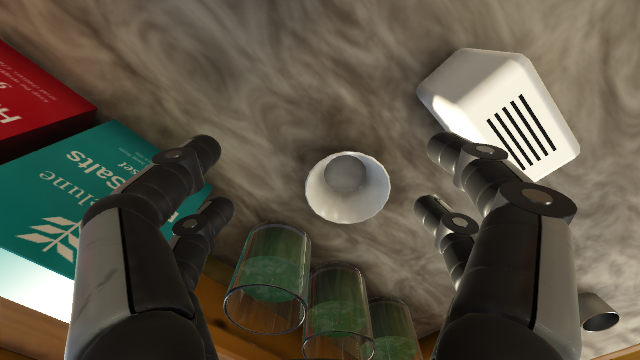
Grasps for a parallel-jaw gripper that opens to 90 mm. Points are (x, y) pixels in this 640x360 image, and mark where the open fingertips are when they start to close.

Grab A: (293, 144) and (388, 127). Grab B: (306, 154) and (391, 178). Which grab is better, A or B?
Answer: B

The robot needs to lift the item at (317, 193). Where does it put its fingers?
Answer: [[302, 180], [388, 168]]

